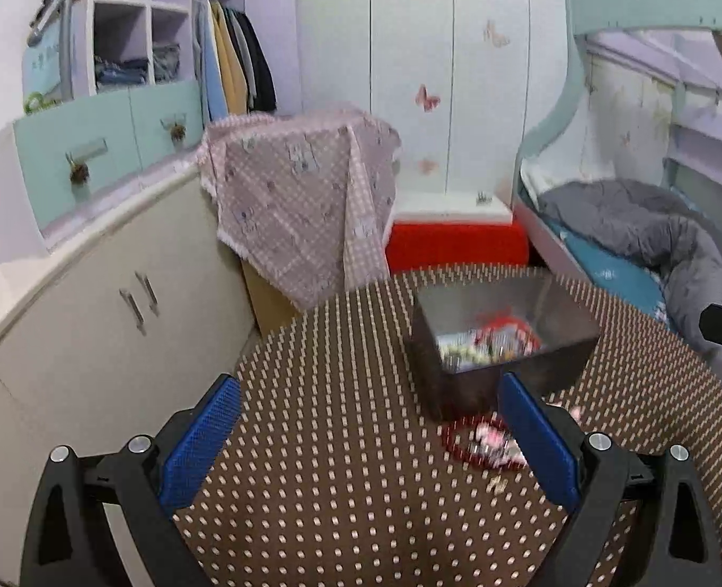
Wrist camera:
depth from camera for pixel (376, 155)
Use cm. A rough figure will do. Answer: Pixel (376, 155) has a depth from the camera of 122 cm.
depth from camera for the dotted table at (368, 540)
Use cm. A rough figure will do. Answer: The dotted table at (368, 540) has a depth from the camera of 16 cm.
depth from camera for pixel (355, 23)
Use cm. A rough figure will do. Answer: Pixel (355, 23) has a depth from the camera of 115 cm.
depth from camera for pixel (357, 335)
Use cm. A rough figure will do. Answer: Pixel (357, 335) has a depth from the camera of 32 cm.
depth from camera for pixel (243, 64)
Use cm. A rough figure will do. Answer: Pixel (243, 64) has a depth from the camera of 101 cm.
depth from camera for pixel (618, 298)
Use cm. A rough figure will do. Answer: Pixel (618, 298) has a depth from the camera of 34 cm.
